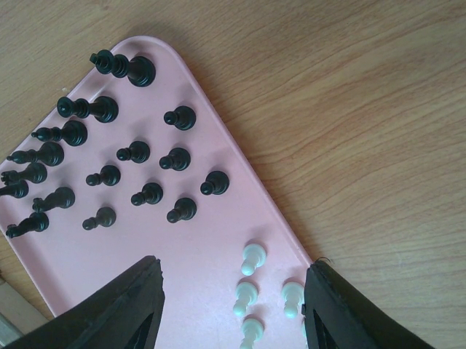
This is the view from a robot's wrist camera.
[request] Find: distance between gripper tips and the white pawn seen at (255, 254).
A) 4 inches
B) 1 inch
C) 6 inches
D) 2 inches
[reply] A) 4 inches
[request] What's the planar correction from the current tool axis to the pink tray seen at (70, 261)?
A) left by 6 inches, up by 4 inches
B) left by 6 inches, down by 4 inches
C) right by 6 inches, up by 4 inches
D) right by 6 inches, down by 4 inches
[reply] B) left by 6 inches, down by 4 inches
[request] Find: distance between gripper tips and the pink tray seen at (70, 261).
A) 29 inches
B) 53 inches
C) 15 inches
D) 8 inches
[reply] D) 8 inches
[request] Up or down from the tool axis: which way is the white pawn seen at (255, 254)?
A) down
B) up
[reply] A) down
